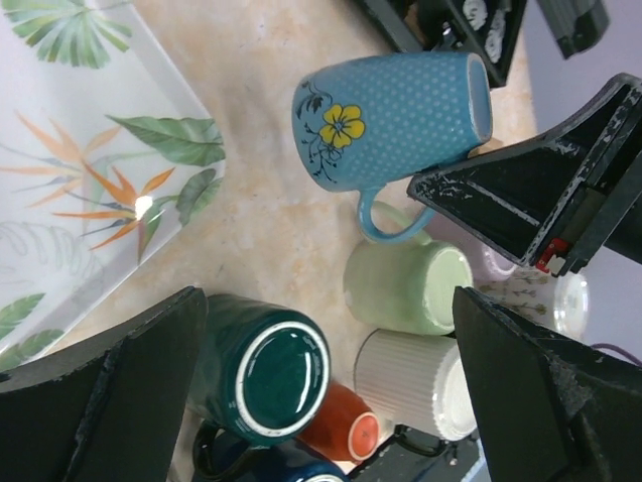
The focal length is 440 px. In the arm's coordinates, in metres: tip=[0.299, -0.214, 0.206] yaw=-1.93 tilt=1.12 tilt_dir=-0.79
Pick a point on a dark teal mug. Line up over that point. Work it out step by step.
Dark teal mug: pixel (259, 383)
Spot straight below the gripper: (142, 289)
Offset right in the picture ≈ 0.043 m
Offset up in the picture ≈ -0.054 m
Picture right, in the arm's axes = (cos(yaw), sin(yaw)) = (cos(-1.93), sin(-1.93)) = (-0.352, -0.936)
Picture up, in the arm's axes = (-sin(yaw), cos(yaw)) = (0.936, -0.352)
Move = offset right × picture right + offset up × picture up = 0.043 × (-0.352, -0.936) + (-0.054) × (0.936, -0.352) = (-0.066, -0.021) m
New position = tip + move = (0.299, -0.214) + (-0.066, -0.021) = (0.233, -0.235) m
Length of the move = √((-0.066)² + (-0.021)²) = 0.069 m
Lined up already (within 0.02 m)? 0.069 ≥ 0.02, so no
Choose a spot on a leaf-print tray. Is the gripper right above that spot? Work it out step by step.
Leaf-print tray: pixel (60, 161)
Spot straight below the gripper: (142, 289)
Offset right in the picture ≈ -0.053 m
Offset up in the picture ≈ 0.076 m
Picture right, in the arm's axes = (cos(yaw), sin(yaw)) = (cos(-1.93), sin(-1.93)) = (-0.352, -0.936)
Picture up, in the arm's axes = (-sin(yaw), cos(yaw)) = (0.936, -0.352)
Move = offset right × picture right + offset up × picture up = -0.053 × (-0.352, -0.936) + 0.076 × (0.936, -0.352) = (0.090, 0.023) m
New position = tip + move = (0.299, -0.214) + (0.090, 0.023) = (0.389, -0.191) m
Length of the move = √(0.090² + 0.023²) = 0.093 m
Lined up (within 0.02 m)? 0.093 ≥ 0.02, so no
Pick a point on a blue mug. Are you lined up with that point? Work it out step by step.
Blue mug: pixel (390, 111)
Spot straight below the gripper: (142, 289)
Offset right in the picture ≈ 0.077 m
Offset up in the picture ≈ 0.097 m
Picture right, in the arm's axes = (cos(yaw), sin(yaw)) = (cos(-1.93), sin(-1.93)) = (-0.352, -0.936)
Picture up, in the arm's axes = (-sin(yaw), cos(yaw)) = (0.936, -0.352)
Move = offset right × picture right + offset up × picture up = 0.077 × (-0.352, -0.936) + 0.097 × (0.936, -0.352) = (0.064, -0.106) m
New position = tip + move = (0.299, -0.214) + (0.064, -0.106) = (0.363, -0.320) m
Length of the move = √(0.064² + (-0.106)²) = 0.124 m
Lined up (within 0.02 m)? 0.124 ≥ 0.02, so no
